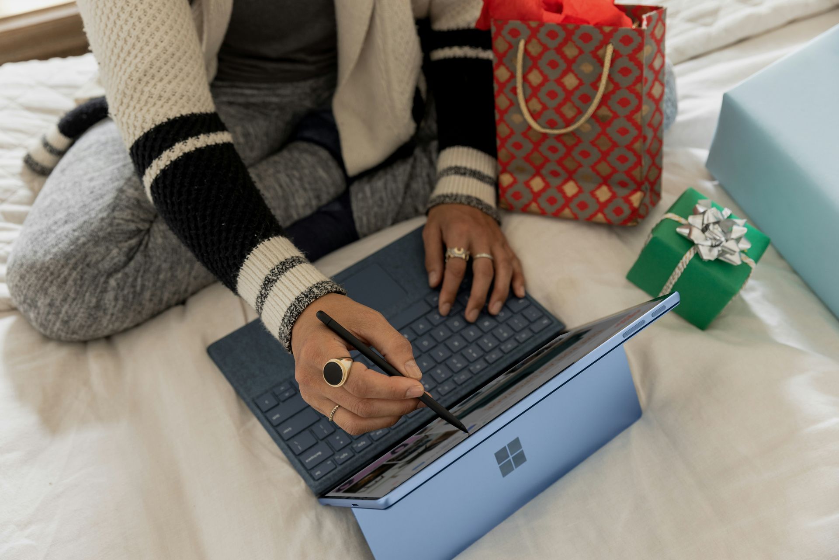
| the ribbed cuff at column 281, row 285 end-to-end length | 96 millimeters |
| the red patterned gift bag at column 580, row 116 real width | 186 millimeters |
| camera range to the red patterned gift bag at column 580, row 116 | 883 millimeters |
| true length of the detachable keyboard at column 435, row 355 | 289 millimeters |
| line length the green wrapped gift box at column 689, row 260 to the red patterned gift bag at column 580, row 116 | 174 millimeters |
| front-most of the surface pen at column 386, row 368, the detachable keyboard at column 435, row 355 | the surface pen |
